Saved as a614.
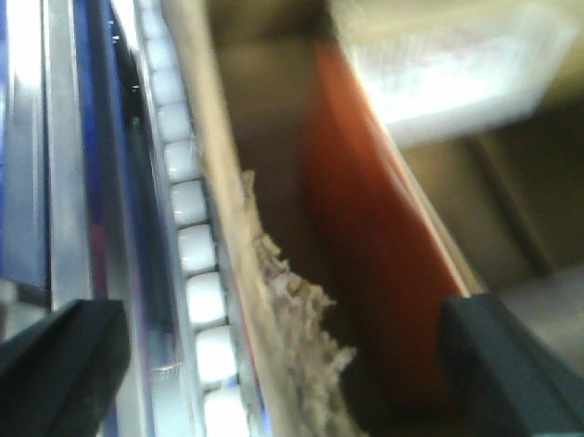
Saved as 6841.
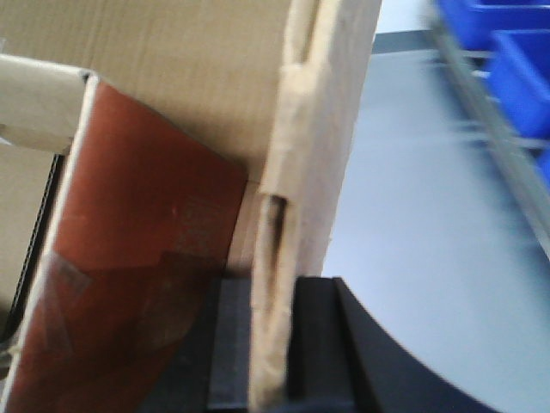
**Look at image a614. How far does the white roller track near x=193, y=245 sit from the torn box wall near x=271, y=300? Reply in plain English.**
The vector from the torn box wall near x=271, y=300 to the white roller track near x=193, y=245 has a length of 21.0 cm.

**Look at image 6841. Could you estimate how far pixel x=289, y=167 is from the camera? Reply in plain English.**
Looking through the camera, pixel x=289, y=167 is about 7.6 cm away.

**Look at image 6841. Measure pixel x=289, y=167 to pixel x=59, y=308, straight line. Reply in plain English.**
Between pixel x=289, y=167 and pixel x=59, y=308, the distance is 8.8 cm.

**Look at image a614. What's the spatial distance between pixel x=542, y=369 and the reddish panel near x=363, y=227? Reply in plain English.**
Pixel x=542, y=369 and the reddish panel near x=363, y=227 are 15.9 cm apart.

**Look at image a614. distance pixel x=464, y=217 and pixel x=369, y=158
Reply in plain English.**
From pixel x=464, y=217 to pixel x=369, y=158 it is 15.3 cm.

